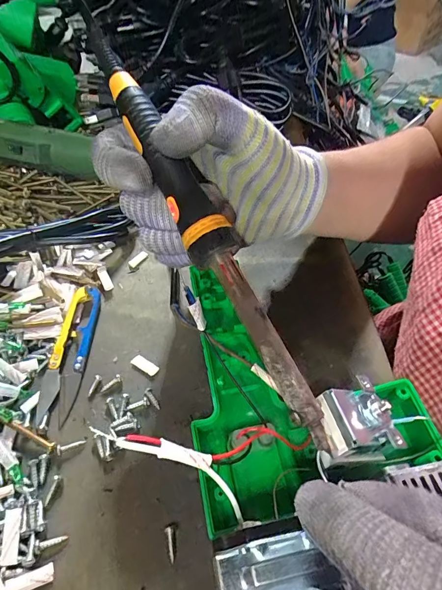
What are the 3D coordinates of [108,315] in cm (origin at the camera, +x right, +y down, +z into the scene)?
(-8.2, 1.5, 26.7)

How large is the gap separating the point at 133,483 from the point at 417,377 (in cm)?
17.1

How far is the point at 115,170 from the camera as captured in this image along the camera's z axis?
181mm

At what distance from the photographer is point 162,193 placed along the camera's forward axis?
0.191 m

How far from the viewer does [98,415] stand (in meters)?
0.217

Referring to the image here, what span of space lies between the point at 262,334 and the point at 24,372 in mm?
161

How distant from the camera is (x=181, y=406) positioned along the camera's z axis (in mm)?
220

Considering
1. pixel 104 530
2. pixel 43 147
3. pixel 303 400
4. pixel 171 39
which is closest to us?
pixel 303 400

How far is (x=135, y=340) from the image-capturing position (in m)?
0.252

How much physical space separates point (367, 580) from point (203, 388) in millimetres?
140

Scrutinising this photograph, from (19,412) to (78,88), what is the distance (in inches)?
14.56

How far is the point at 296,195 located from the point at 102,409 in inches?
6.86

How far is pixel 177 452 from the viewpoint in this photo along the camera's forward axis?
13.1cm

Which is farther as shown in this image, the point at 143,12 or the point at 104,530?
the point at 143,12

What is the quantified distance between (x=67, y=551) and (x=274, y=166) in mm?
215

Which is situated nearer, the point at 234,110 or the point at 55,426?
the point at 234,110

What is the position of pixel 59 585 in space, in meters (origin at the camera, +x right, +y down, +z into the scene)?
(-0.072, 0.129, 0.164)

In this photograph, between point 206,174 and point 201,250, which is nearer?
point 201,250

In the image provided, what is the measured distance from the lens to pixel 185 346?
24.5cm

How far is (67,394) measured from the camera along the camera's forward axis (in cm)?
22.3

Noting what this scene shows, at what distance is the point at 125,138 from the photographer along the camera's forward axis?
0.196 metres

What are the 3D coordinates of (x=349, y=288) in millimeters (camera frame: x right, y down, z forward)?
(97, -5, 277)

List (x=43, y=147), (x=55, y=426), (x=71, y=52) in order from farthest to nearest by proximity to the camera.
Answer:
(x=71, y=52)
(x=43, y=147)
(x=55, y=426)
